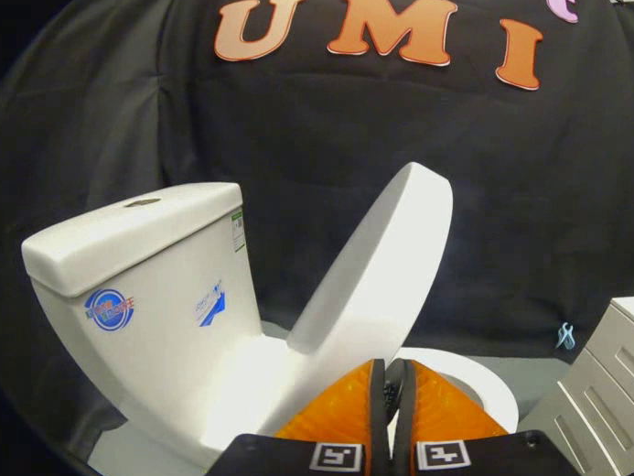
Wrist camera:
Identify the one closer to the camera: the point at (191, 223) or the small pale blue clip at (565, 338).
Looks like the point at (191, 223).

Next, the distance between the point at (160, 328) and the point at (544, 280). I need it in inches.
The distance is about 54.5 inches.

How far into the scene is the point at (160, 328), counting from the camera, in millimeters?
I'd say 306 millimeters.

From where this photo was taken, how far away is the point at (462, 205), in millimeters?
The depth is 987 millimeters.

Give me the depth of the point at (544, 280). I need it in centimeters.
Depth: 100.6 centimeters.

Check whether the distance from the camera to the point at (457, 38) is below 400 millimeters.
No

